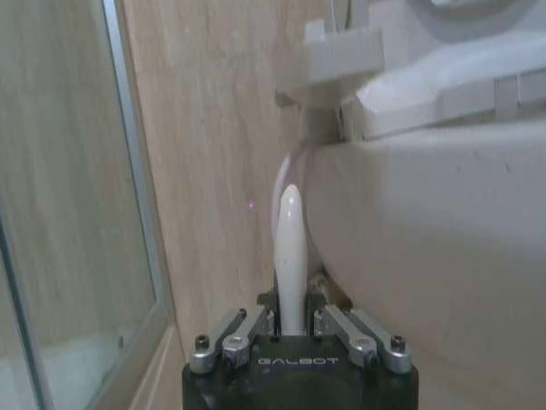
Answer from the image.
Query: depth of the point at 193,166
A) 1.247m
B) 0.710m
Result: B
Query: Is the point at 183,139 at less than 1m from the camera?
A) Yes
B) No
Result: A
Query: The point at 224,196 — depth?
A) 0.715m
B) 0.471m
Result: A
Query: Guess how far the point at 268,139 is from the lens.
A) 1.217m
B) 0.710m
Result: B
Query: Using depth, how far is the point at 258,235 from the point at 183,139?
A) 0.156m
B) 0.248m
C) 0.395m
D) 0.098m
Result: B
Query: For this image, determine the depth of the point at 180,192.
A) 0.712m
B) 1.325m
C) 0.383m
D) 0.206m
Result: A
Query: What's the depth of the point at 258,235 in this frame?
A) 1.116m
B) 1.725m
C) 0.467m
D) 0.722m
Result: D
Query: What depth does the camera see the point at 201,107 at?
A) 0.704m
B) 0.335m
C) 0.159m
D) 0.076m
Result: A
